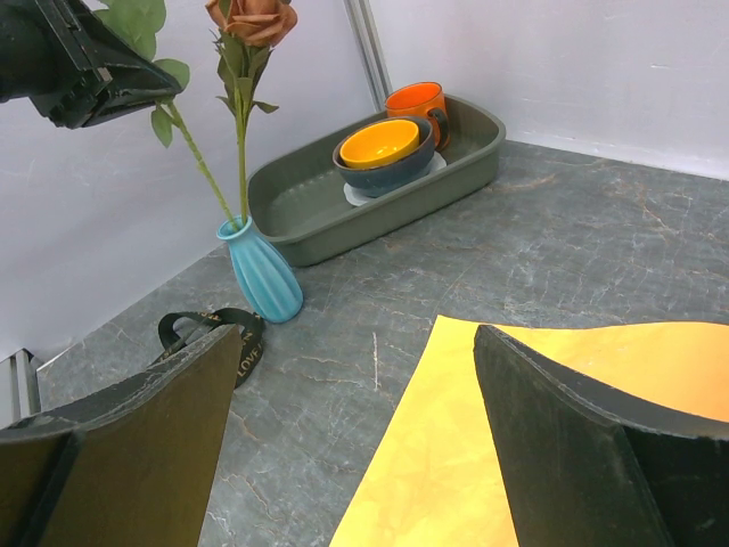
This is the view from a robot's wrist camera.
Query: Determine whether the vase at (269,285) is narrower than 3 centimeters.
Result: no
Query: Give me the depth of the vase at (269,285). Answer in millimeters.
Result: approx. 470 millimeters
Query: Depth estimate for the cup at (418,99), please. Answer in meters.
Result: approx. 0.666 meters
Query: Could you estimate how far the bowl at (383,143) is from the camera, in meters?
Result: approx. 0.611 meters
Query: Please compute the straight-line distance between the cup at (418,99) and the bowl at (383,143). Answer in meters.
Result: approx. 0.113 meters
